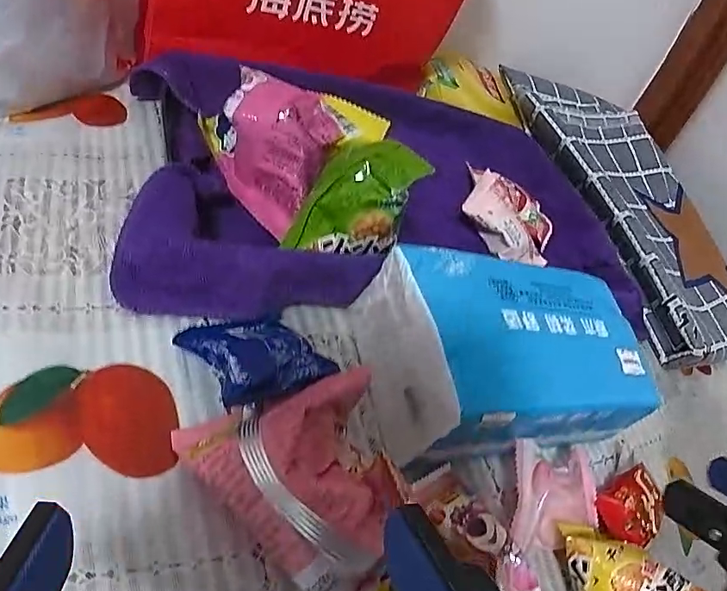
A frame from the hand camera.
* **pixel (257, 500) z distance from camera (millimetres):** 162
* **pixel (161, 525) distance to camera (millimetres):** 170
* **pixel (620, 581) depth value (millimetres):** 187
* **estimated depth of pixel (79, 590) (millimetres):** 141
* **camera depth of pixel (211, 207) (millimetres):** 275
* **estimated depth of pixel (344, 247) (millimetres):** 262
* **measured distance pixel (211, 207) to pixel (344, 247) (millimetres):** 77
* **pixel (387, 271) camera range (millimetres):** 246
